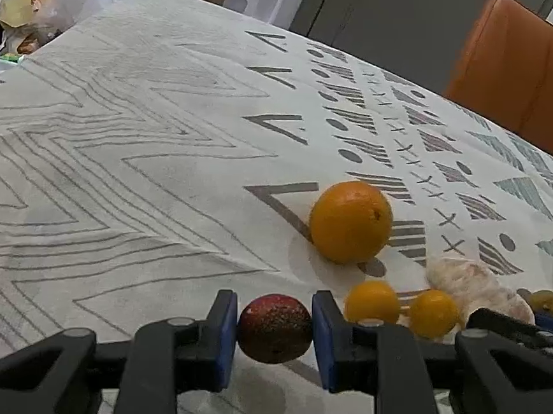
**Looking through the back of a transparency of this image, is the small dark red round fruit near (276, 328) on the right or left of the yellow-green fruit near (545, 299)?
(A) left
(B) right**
B

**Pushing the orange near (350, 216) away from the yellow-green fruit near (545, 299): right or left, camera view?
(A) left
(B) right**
A

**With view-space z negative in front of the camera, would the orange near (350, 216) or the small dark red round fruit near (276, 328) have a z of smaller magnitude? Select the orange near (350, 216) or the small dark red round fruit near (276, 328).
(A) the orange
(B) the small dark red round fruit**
B

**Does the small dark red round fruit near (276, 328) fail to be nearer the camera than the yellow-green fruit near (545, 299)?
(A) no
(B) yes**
A

